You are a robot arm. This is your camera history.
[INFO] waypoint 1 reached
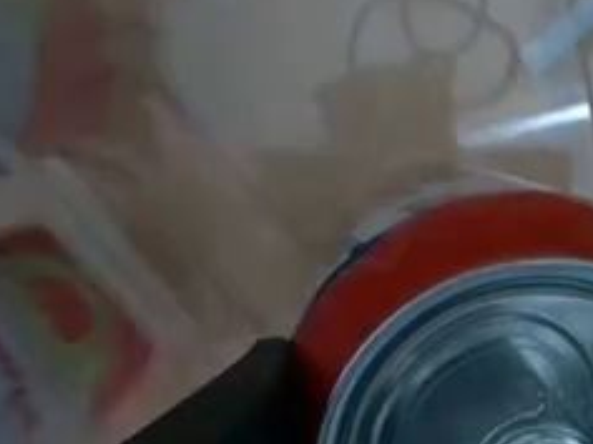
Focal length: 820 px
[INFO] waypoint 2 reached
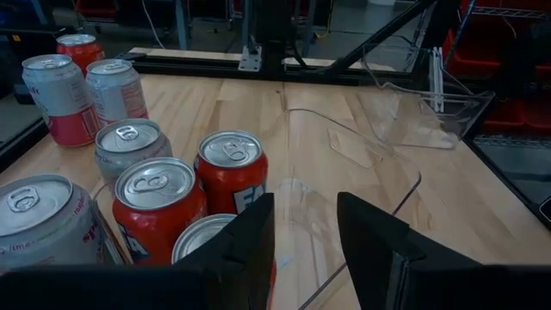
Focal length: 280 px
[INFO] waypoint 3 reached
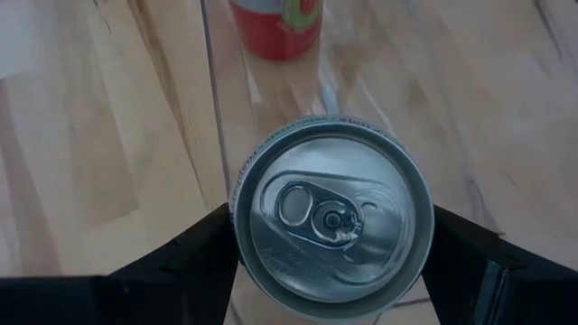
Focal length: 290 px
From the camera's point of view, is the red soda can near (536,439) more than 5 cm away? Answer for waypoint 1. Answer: yes
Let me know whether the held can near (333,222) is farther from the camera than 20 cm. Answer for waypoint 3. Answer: no
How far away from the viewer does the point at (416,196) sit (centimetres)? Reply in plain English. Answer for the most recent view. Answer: 8.2 cm.
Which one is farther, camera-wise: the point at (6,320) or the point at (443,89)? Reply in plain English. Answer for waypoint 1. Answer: The point at (443,89), I'd say.
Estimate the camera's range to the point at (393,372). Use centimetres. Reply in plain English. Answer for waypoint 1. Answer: The point at (393,372) sits about 9.0 cm away.
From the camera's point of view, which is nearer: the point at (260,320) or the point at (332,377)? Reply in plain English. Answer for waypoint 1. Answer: Going with the point at (332,377).
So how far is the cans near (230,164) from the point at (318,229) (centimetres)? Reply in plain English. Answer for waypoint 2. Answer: It comes to 16.5 cm.
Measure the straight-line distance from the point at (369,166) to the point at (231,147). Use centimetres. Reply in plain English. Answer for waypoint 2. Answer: Just about 27.4 cm.
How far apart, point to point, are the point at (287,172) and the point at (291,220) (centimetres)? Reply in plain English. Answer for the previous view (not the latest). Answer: Estimated: 8.8 cm.
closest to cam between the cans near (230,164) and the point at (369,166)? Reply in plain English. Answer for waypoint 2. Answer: The cans near (230,164), by the look of it.
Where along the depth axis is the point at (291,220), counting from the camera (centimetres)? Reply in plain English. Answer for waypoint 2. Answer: Around 34.5 cm.
